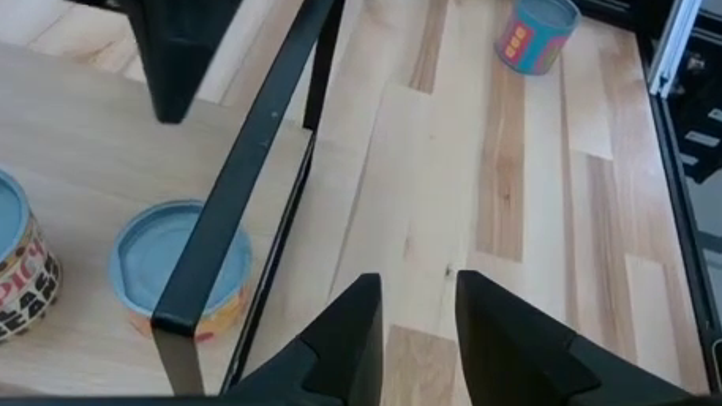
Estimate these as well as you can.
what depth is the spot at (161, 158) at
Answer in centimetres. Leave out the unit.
31.3
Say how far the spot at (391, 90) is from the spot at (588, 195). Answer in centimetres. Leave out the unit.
19.4
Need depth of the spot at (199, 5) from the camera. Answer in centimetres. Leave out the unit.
23.6
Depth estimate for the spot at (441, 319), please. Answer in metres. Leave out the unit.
0.339
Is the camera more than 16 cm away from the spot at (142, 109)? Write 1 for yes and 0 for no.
1
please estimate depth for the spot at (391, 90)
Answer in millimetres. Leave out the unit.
457
